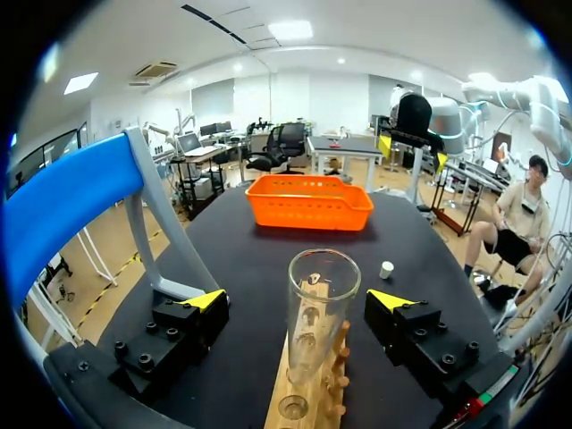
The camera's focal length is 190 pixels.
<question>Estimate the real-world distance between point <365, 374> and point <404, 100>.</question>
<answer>43.7 centimeters</answer>
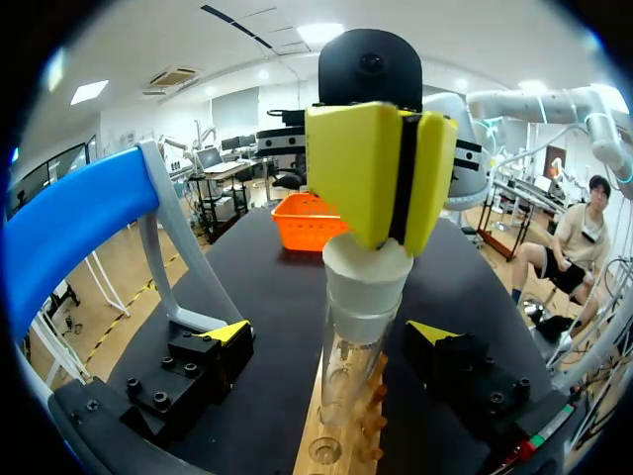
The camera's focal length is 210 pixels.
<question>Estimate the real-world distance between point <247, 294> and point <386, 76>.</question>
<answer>35.5 centimeters</answer>
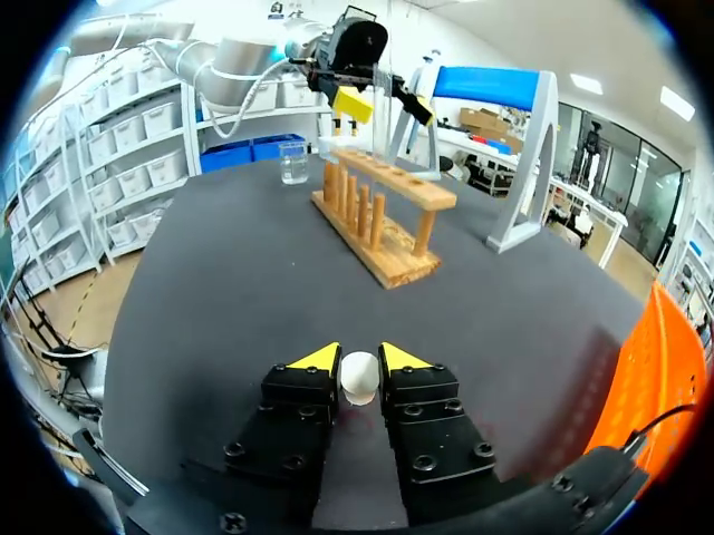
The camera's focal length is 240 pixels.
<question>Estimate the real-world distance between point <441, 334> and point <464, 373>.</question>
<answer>4.0 centimeters</answer>
